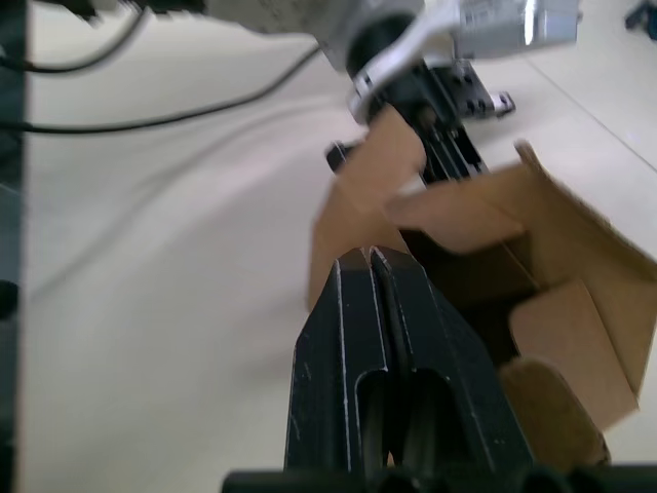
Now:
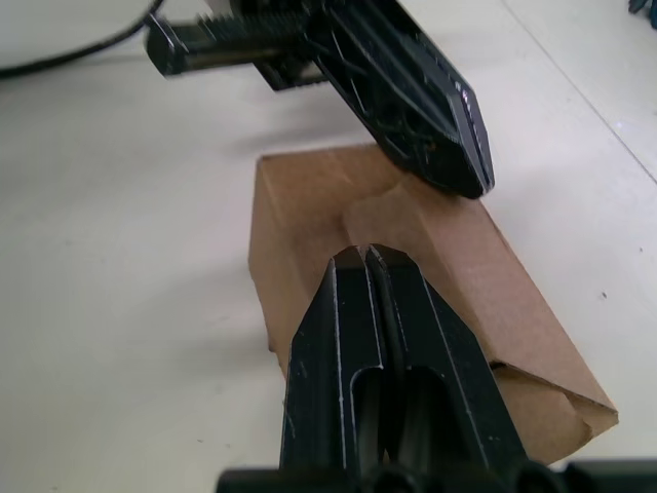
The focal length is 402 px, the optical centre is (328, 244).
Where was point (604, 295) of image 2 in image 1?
hidden
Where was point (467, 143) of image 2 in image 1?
moved
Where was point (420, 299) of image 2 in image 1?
on the gripper
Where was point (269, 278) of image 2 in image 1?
hidden
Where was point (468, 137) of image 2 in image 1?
moved
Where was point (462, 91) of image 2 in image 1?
moved
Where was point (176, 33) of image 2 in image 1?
moved
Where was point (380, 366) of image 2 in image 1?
on the gripper
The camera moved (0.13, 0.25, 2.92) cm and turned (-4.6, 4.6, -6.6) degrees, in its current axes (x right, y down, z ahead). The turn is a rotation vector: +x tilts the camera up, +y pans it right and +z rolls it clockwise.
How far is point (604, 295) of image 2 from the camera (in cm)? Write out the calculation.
Same point in image 1: hidden, so can't triangulate
Estimated depth ≈ 18.3 cm
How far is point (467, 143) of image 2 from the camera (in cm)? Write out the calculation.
Same point in image 1: it moved, so can't triangulate
Estimated depth ≈ 11.0 cm
